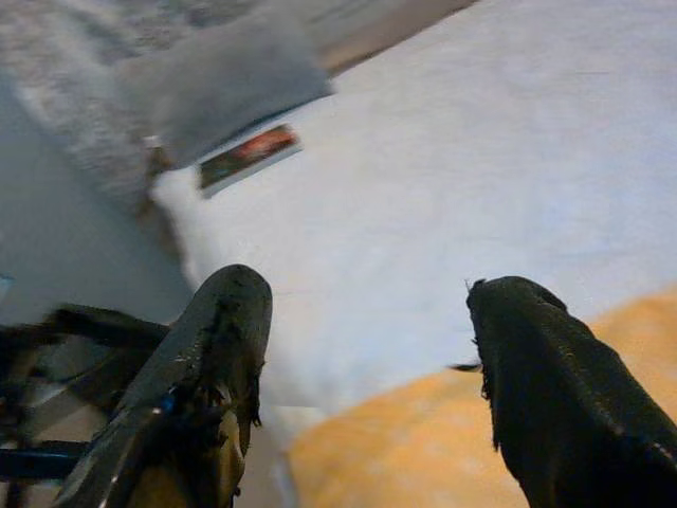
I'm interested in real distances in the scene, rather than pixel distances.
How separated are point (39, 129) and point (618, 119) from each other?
1.142 m

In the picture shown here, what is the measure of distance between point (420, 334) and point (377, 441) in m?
0.097

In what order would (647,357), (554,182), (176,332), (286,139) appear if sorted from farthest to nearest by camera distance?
(286,139) → (554,182) → (647,357) → (176,332)

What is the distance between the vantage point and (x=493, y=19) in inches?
37.48

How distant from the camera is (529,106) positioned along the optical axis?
0.603 metres

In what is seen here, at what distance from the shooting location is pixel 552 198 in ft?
1.439

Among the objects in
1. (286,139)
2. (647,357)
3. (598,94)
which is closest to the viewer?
(647,357)

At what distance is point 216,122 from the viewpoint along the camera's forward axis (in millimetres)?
923

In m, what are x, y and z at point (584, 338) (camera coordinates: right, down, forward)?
(0.040, 0.015, 0.070)

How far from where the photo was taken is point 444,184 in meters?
0.527

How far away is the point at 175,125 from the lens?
0.911 metres

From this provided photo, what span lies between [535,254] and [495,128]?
0.265 meters

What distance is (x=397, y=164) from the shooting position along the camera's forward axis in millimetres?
608

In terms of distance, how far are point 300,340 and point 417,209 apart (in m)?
0.207

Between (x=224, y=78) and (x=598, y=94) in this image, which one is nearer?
(x=598, y=94)

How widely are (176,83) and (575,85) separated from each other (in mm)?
746

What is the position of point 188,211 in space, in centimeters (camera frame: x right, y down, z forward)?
(-28.4, -7.3, 80.1)

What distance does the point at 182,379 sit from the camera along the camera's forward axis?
6.2 centimetres

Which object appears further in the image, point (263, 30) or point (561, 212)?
point (263, 30)

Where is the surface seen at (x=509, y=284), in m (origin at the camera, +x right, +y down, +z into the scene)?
(0.036, 0.007, 0.091)

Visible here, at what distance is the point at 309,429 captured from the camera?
0.363 m

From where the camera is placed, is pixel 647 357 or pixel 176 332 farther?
pixel 647 357

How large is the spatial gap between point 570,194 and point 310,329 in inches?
11.74
